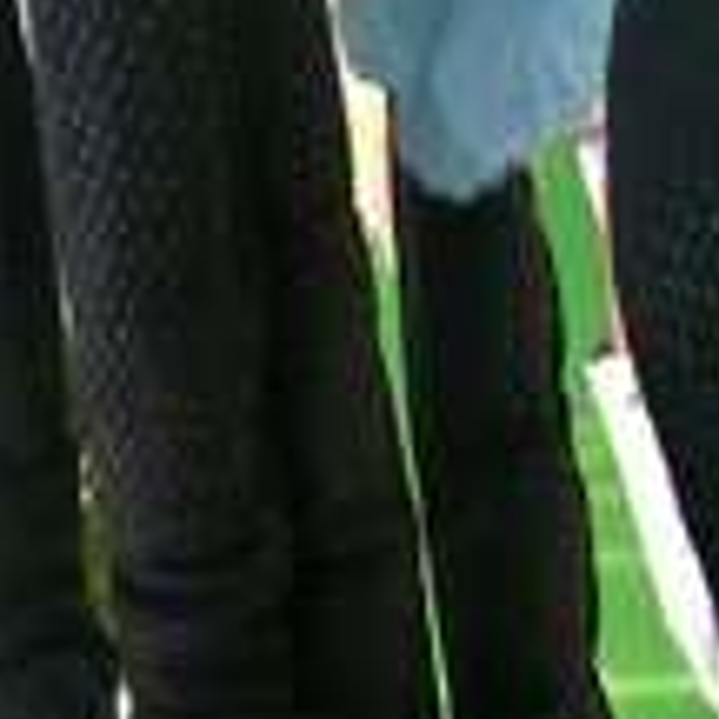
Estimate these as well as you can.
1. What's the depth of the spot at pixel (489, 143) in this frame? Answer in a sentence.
The spot at pixel (489, 143) sits 0.113 m from the camera.
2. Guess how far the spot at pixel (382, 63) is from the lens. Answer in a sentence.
The distance from the camera to the spot at pixel (382, 63) is 0.121 m.
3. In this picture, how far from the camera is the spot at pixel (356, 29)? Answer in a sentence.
The spot at pixel (356, 29) sits 0.123 m from the camera.
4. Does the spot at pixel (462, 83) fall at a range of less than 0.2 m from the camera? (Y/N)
Y.
